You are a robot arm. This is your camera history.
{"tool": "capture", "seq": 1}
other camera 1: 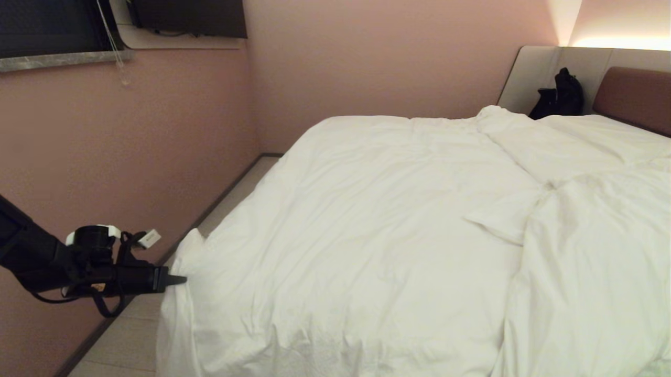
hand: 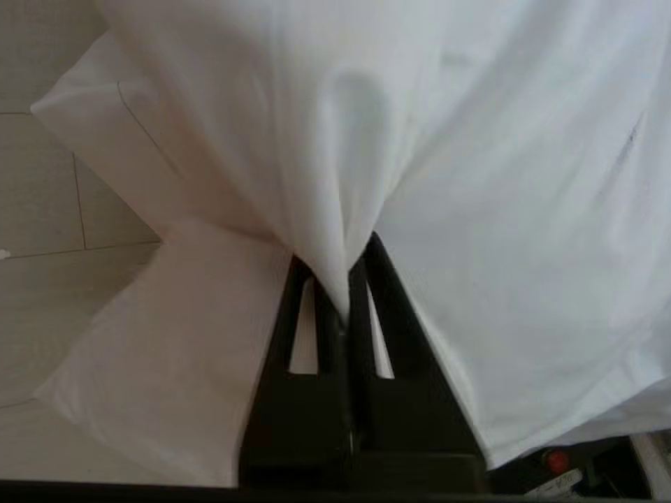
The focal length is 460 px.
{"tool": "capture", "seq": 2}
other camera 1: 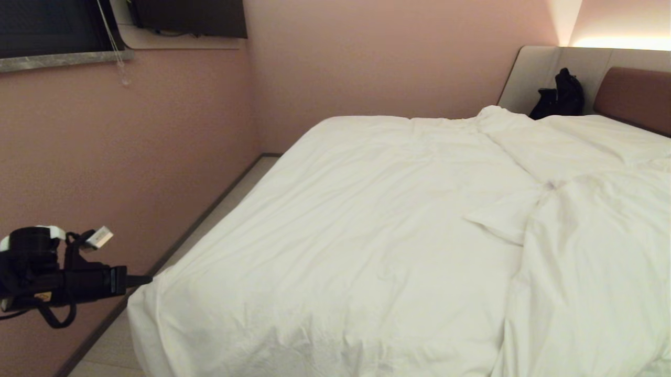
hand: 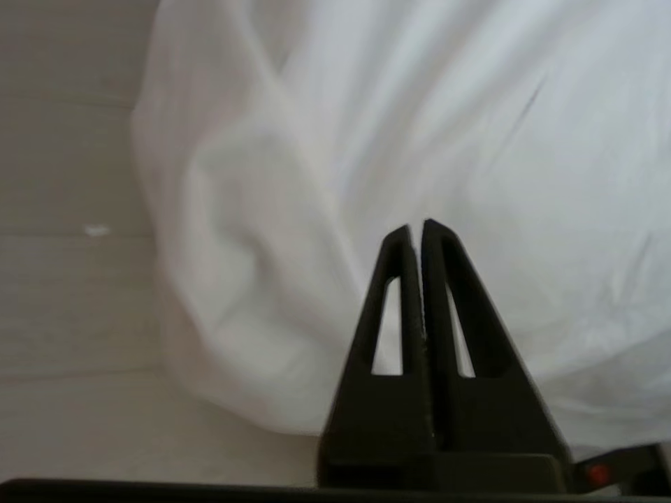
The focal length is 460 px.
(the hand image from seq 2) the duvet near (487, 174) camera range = 0.194 meters
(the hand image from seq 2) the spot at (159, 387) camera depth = 0.700 meters
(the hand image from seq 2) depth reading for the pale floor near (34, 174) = 0.695 meters
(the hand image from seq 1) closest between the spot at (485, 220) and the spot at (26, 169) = the spot at (485, 220)
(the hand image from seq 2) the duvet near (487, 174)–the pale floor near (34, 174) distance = 0.711 meters
